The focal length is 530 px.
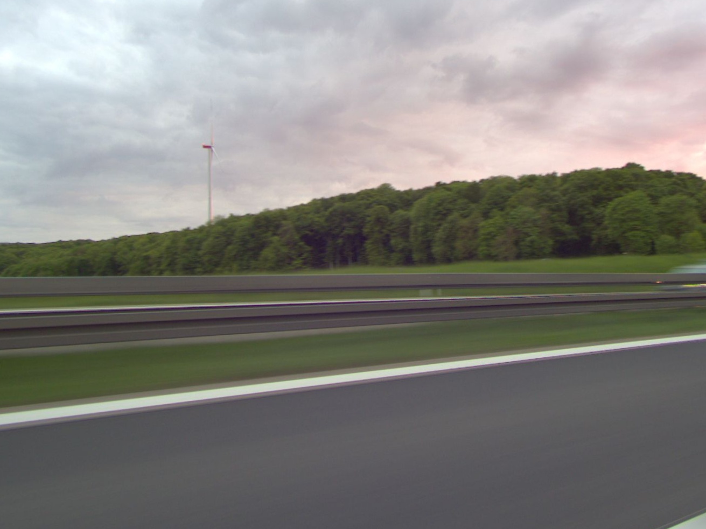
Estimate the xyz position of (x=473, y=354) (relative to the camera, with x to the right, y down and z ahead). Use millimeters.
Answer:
(1760, 1258, 7789)

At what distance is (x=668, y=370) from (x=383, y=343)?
153 inches

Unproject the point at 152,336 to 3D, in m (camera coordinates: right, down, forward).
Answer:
(-2.30, 0.79, 6.06)

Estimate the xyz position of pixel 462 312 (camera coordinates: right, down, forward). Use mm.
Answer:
(1765, 744, 8544)

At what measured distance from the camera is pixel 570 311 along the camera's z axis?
9921 mm

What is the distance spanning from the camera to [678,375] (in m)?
6.77

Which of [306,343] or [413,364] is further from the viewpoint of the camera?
[306,343]

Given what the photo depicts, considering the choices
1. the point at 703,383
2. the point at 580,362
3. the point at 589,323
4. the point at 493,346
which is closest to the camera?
the point at 703,383

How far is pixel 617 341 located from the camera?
30.2 ft

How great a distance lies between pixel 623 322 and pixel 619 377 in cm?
520

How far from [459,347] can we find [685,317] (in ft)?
24.3

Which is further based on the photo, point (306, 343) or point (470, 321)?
point (470, 321)

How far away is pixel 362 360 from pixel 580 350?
3.70m

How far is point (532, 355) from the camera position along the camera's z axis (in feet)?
25.7

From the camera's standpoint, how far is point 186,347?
7.14 metres

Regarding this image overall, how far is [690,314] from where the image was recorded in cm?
1271

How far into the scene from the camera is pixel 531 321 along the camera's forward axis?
10.0 meters

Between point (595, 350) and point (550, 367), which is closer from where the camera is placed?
point (550, 367)

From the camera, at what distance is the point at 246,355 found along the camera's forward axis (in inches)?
278

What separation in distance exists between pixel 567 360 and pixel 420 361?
2103 millimetres

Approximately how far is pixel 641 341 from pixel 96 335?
8598 millimetres

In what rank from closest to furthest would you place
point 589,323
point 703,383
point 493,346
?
point 703,383
point 493,346
point 589,323

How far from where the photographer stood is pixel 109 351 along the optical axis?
7368 millimetres
